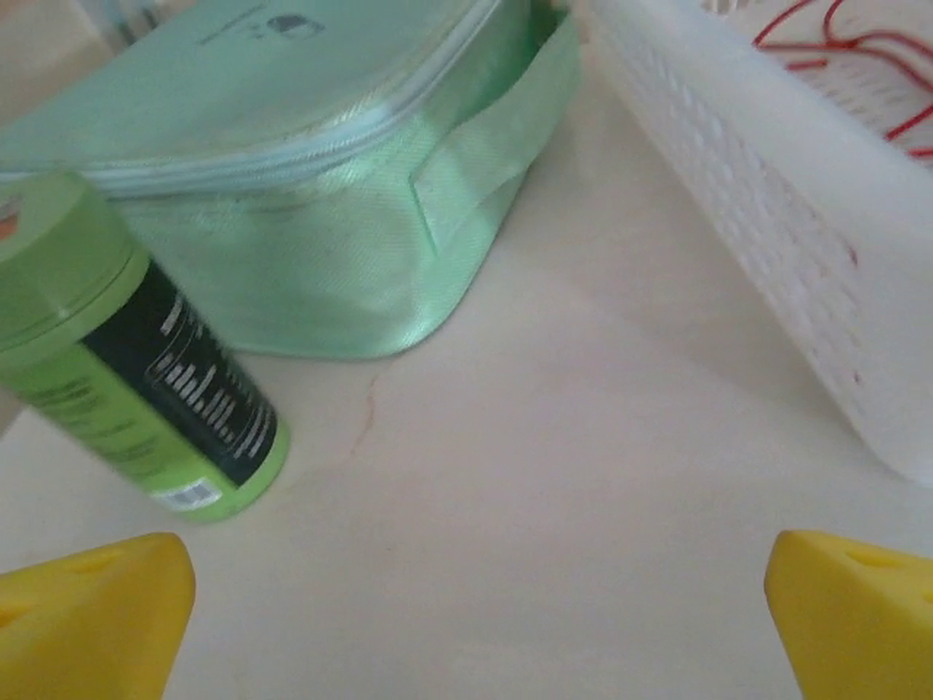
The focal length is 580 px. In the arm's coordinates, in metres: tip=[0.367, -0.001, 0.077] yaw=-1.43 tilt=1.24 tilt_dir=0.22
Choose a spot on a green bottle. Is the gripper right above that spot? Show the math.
Green bottle: at (139, 382)
Spot straight below the gripper: (538, 676)
Gap right in the picture ≈ -0.091 m
Gap up in the picture ≈ 0.058 m
Picture right, in the arm's axes = (cos(yaw), sin(yaw)) = (cos(-1.43), sin(-1.43)) = (0.140, -0.990)
Picture up, in the arm's axes = (-sin(yaw), cos(yaw)) = (0.990, 0.140)
Move = gap right × picture right + gap up × picture up = -0.091 × (0.140, -0.990) + 0.058 × (0.990, 0.140) = (0.045, 0.098) m
Goal = tip + move = (0.367, -0.001) + (0.045, 0.098) = (0.412, 0.097) m
Distance to move = √(0.045² + 0.098²) = 0.108 m
Lined up (within 0.02 m)? 0.108 ≥ 0.02, so no
